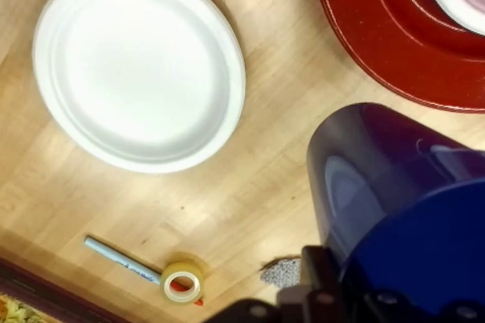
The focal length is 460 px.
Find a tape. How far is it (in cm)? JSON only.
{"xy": [182, 266], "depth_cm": 47.4}
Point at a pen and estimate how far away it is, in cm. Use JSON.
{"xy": [121, 259], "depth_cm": 47.2}
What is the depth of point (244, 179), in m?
0.409
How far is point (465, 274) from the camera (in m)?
0.194
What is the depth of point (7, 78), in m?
0.362
